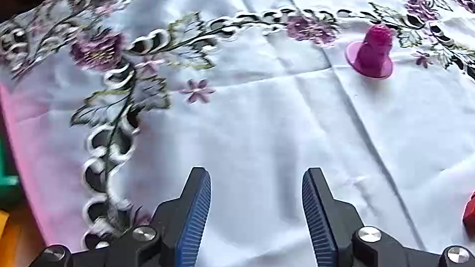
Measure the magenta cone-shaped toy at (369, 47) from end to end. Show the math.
Actual size: about 5.3 cm
Opposite edges: (368, 77), (370, 26)
Size in the image = sqrt((370 - 368)^2 + (77 - 26)^2) = 51 px
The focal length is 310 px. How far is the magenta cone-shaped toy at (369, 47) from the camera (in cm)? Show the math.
Distance from the camera = focal length * actual size / size in the image = 310 * 5.3 / 51 = 32.2 cm
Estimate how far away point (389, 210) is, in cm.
20.7
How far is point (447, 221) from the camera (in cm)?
19.9
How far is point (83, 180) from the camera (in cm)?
19.9
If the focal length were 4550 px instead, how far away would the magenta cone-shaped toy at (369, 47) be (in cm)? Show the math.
Distance from the camera = focal length * actual size / size in the image = 4550 * 5.3 / 51 = 472.8 cm
